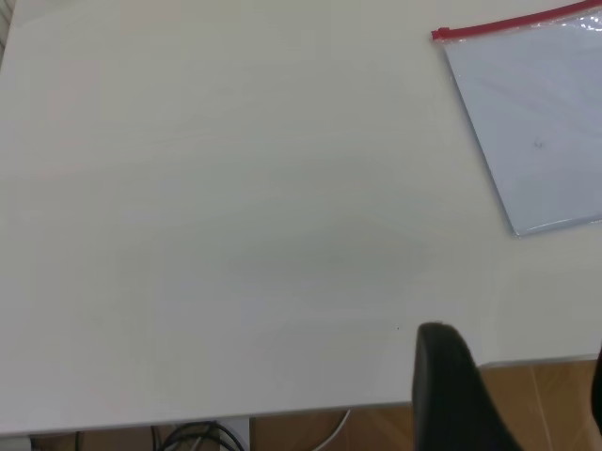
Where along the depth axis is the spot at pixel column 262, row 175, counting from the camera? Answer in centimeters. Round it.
54 cm
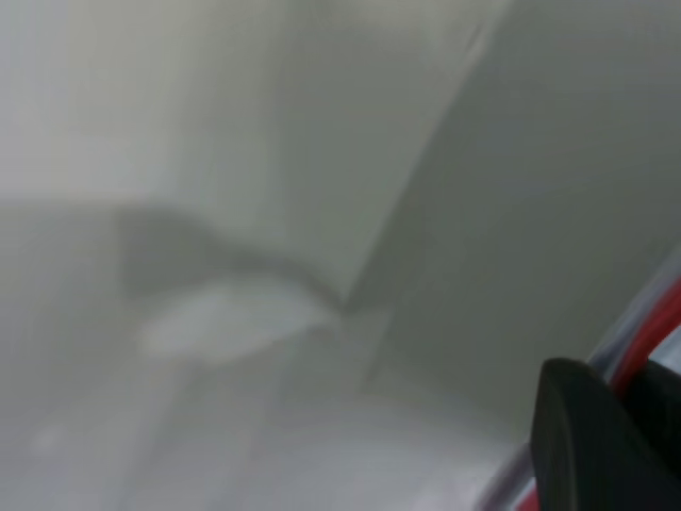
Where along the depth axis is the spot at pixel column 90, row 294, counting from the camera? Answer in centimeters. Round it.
16 cm
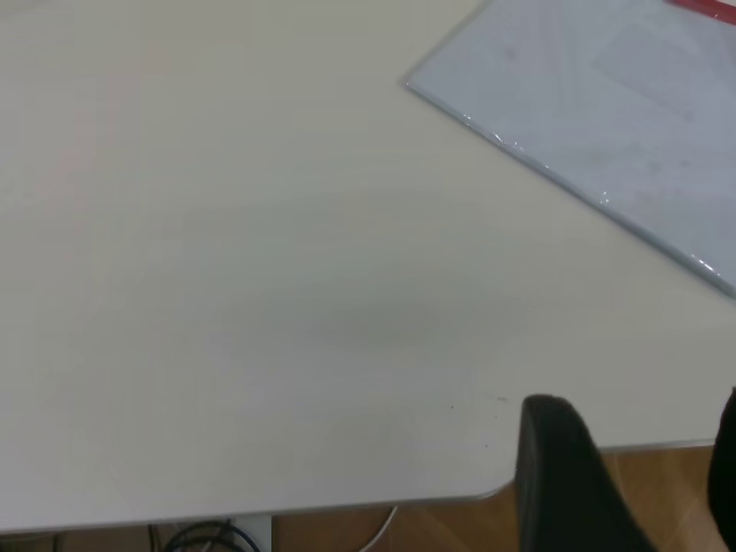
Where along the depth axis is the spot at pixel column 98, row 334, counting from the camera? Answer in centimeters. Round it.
50 cm
